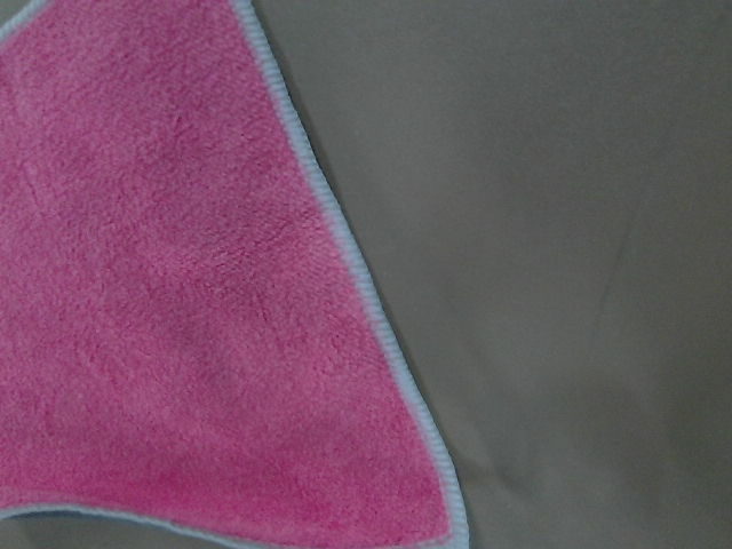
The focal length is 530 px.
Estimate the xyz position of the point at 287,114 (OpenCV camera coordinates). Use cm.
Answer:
(-2.6, -5.1, 17.2)

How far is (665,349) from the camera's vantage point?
0.487ft

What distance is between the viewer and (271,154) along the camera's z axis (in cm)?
17.7

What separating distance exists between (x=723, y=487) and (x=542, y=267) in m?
0.08

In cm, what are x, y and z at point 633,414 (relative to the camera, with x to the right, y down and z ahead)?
(7.9, 4.2, 15.6)

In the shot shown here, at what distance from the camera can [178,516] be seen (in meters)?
0.23

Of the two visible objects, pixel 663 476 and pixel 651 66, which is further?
pixel 663 476

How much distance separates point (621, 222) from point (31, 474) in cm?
28.6

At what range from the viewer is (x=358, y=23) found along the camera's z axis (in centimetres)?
15.7

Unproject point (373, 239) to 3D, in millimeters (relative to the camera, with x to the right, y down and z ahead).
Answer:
(2, -11, 172)

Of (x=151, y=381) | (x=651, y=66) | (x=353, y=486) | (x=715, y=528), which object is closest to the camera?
(x=651, y=66)

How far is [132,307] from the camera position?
0.699 feet

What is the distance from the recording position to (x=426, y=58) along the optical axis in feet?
0.50

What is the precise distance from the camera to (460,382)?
6.82 inches

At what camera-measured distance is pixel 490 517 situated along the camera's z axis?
181 mm

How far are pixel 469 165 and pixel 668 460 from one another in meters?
0.10

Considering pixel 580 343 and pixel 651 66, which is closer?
pixel 651 66

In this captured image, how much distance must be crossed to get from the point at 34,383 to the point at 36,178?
0.10 meters

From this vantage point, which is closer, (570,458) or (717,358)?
(717,358)

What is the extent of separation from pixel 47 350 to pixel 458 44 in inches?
8.42

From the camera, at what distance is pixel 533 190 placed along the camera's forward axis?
5.94 inches

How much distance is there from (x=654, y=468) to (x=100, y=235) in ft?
0.70

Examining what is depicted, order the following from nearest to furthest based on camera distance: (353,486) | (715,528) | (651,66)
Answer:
(651,66)
(715,528)
(353,486)
